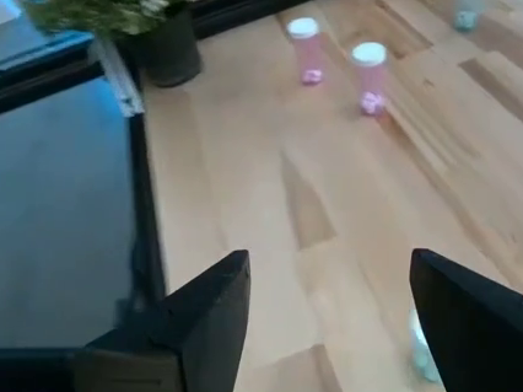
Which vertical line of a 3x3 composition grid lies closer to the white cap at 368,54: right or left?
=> Right
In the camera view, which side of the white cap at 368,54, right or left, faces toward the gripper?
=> Left
